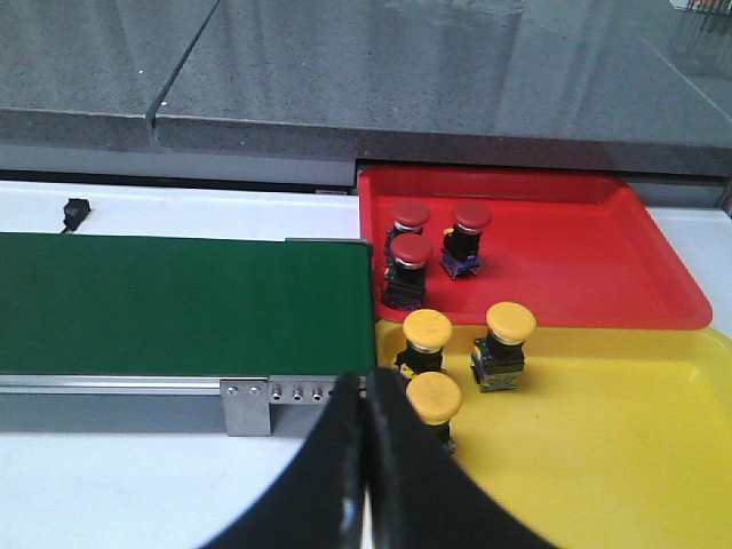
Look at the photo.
Input: Figure out the depth difference between the surface at (530, 158) and the closer surface at (642, 424)
Output: 182 mm.
Input: Range to the surface at (438, 225)?
Output: 643 mm.
Input: Please report the distance between the lens and the surface at (527, 149).
Output: 633 mm.
Input: Please give distance of the surface at (85, 434) from the surface at (572, 492).
Output: 363 mm.
Input: I'd like the distance from the camera to the surface at (572, 492).
Output: 412 mm.
Input: Compute the depth of the surface at (85, 434) in camera coordinates.
Output: 428 mm.
Input: Estimate how far the surface at (438, 225) lies from the surface at (642, 424) in the physical scene.
Output: 288 mm.
